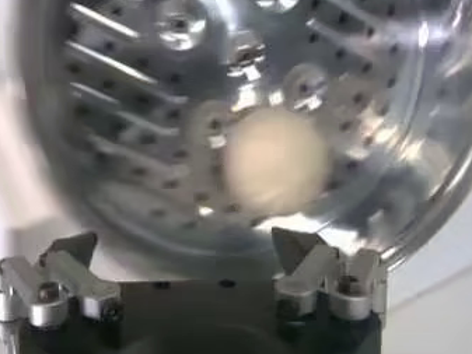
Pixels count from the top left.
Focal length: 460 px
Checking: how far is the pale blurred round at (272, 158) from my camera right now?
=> approximately 292 mm
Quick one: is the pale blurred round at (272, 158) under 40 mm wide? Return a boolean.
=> false
